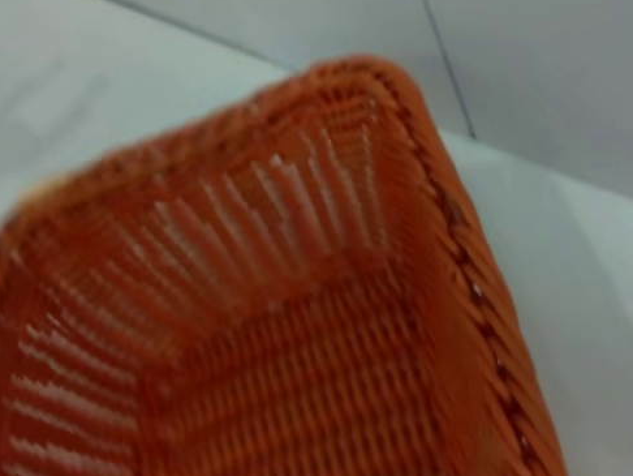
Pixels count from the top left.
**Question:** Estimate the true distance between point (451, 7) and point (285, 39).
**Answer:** 0.146 m

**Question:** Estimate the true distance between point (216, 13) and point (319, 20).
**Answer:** 0.105 m

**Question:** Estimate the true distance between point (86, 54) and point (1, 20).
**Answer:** 0.141 m

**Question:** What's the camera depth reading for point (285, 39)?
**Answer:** 0.470 m

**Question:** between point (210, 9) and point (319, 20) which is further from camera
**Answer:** point (210, 9)

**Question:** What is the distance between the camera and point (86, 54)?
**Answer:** 0.622 m

